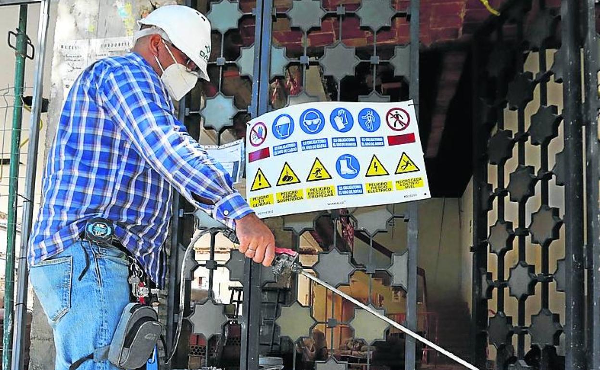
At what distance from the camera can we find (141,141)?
2.07 metres

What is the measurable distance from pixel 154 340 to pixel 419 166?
152 centimetres

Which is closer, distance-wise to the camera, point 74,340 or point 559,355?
point 74,340

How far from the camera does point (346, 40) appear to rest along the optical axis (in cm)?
469

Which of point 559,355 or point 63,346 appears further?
point 559,355

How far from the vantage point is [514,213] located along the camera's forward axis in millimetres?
5570

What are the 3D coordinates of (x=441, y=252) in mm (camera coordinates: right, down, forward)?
(3261, 1561, 14602)

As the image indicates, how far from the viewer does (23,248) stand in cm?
329

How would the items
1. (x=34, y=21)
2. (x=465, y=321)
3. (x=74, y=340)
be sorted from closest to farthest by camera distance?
(x=74, y=340) < (x=34, y=21) < (x=465, y=321)

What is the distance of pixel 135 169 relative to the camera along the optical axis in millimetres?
2271

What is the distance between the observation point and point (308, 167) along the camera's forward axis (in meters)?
3.07

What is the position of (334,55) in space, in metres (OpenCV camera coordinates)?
(0.18, -0.65, 3.18)

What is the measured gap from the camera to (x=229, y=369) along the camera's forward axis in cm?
494

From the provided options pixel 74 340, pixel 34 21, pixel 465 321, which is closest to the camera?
pixel 74 340

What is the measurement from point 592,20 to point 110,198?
2.24 meters

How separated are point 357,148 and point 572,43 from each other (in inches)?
44.4

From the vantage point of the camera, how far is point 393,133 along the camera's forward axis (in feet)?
10.1

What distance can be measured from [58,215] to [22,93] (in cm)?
168

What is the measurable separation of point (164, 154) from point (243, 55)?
1347mm

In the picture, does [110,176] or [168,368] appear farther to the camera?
[168,368]

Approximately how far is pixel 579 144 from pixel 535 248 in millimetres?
2251

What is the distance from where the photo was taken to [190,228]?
3420 mm

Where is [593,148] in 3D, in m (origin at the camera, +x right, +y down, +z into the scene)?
(1.31, -0.16, 2.83)
